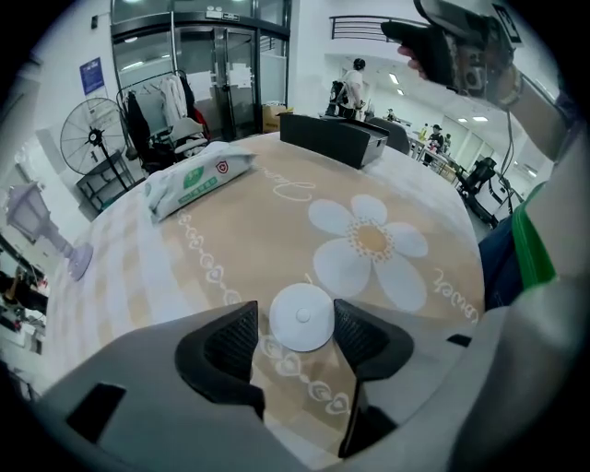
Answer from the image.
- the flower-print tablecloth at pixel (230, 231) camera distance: 15.6 cm.
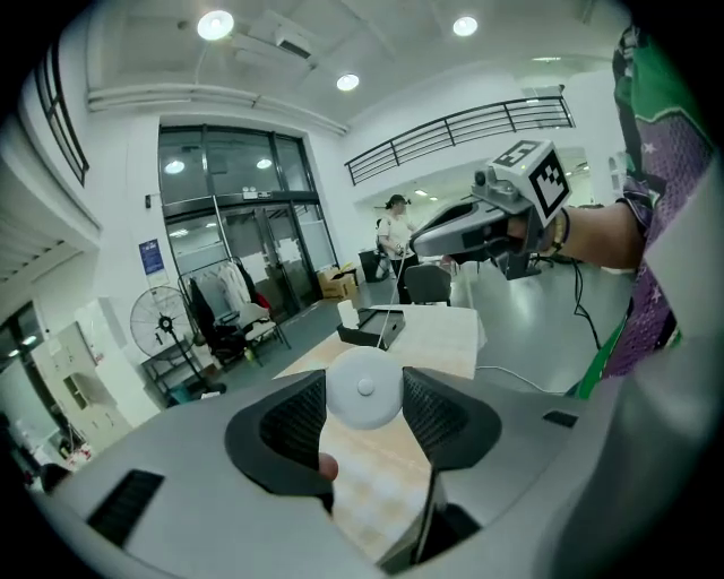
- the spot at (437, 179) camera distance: 427.0 cm.
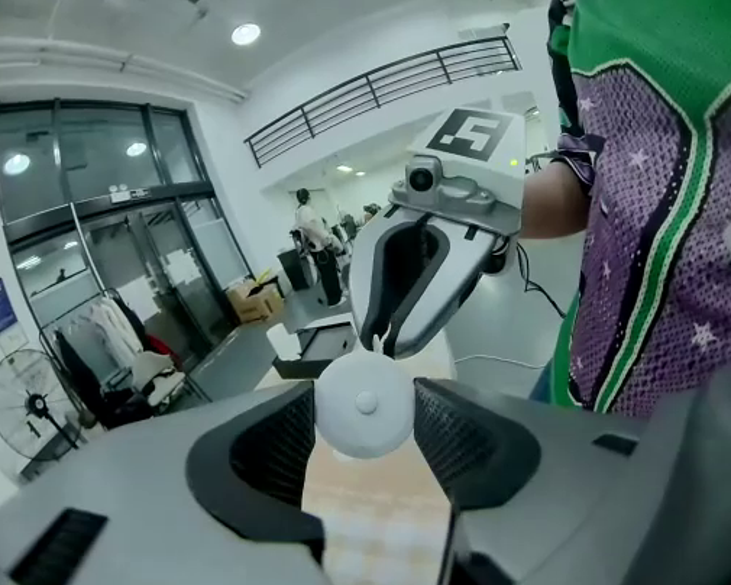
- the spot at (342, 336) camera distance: 77.4 cm.
